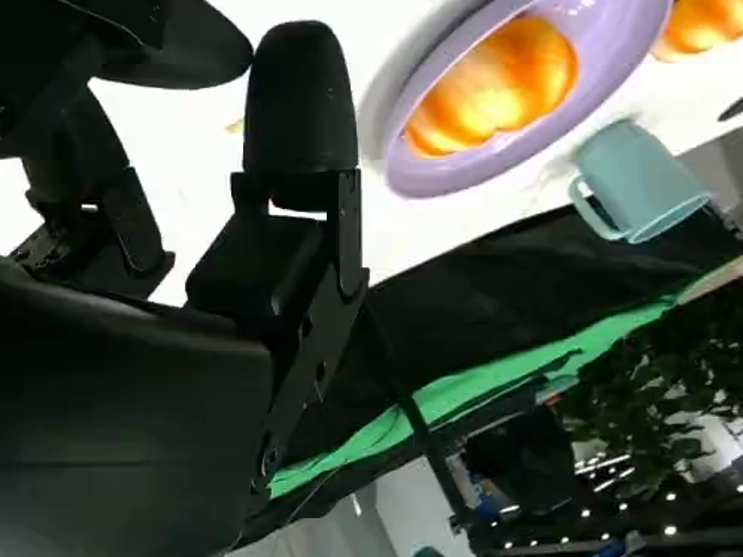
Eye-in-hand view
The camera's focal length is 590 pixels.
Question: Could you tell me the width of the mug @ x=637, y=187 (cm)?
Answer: 9.3 cm

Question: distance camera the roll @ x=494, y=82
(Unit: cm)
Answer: 30.6 cm

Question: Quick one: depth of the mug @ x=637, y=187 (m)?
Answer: 0.508 m

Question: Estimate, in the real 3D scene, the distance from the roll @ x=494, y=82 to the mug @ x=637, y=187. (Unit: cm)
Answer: 28.7 cm

